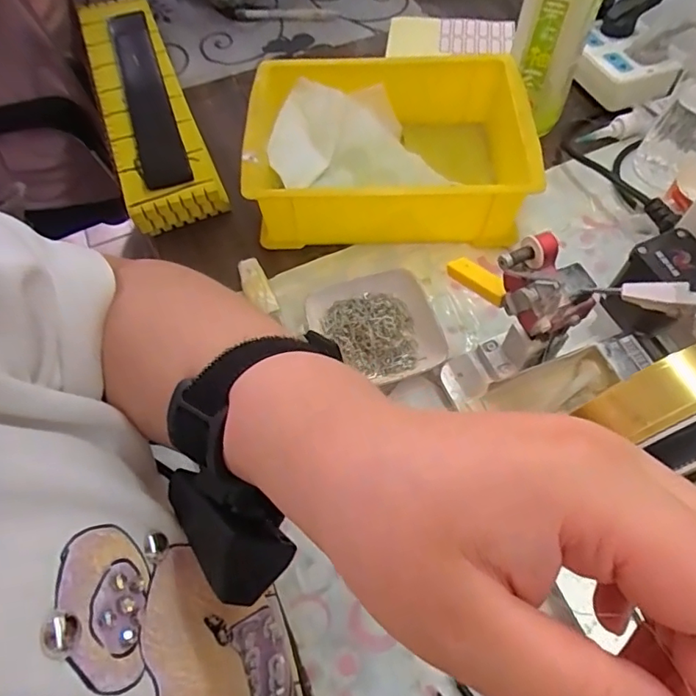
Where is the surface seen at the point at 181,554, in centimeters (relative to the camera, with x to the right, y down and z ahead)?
(-7.9, 9.7, 24.9)

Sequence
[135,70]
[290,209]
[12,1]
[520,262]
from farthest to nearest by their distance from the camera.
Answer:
1. [12,1]
2. [135,70]
3. [290,209]
4. [520,262]

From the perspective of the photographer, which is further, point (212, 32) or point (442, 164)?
point (212, 32)

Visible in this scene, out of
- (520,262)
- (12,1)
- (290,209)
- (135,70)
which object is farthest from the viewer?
(12,1)

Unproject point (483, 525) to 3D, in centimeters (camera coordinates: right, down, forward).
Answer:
(3.0, 3.9, 11.7)

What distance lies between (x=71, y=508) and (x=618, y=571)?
0.617 ft

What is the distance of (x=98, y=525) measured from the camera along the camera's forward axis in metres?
0.210

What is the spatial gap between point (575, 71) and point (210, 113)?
0.383m

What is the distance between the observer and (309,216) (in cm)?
44.3

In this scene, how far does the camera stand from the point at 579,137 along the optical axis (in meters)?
0.540

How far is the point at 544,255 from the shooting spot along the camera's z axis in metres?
0.292

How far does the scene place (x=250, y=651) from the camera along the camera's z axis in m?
0.275

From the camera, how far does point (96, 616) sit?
19.3 centimetres

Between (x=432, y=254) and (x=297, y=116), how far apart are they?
7.73 inches

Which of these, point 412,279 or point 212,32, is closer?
point 412,279

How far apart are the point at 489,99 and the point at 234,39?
13.18 inches

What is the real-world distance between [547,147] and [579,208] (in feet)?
0.319

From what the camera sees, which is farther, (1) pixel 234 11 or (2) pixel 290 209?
(1) pixel 234 11

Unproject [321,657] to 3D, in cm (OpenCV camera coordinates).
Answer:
(-1.6, 19.2, 33.0)

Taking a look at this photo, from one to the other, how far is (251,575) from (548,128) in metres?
0.521

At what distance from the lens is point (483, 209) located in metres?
0.436

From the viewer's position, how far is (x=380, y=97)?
1.718ft

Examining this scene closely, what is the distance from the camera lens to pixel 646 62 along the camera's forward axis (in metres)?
0.543
